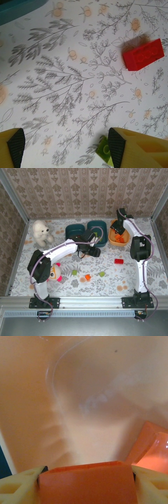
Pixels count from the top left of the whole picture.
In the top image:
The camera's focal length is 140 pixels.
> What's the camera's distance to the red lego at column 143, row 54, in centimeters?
22 cm
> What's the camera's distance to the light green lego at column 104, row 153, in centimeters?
21 cm
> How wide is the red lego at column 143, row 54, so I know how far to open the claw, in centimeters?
3 cm
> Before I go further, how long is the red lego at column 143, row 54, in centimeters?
7 cm
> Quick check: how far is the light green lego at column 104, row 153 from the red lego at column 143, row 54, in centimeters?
17 cm
